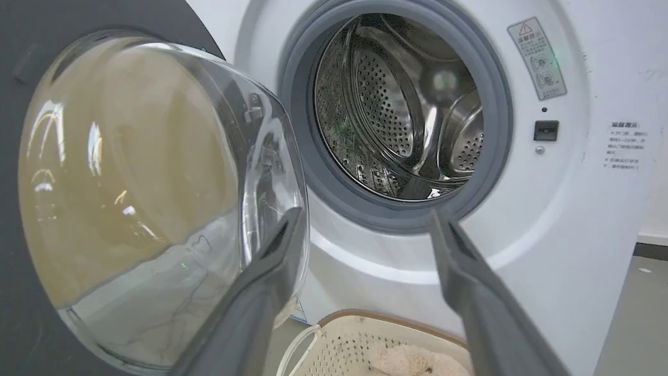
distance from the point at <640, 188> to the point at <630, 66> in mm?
119
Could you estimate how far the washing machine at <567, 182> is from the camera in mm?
323
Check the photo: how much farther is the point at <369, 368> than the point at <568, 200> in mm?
274
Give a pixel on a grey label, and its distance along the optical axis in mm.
<536, 59>, 300 mm
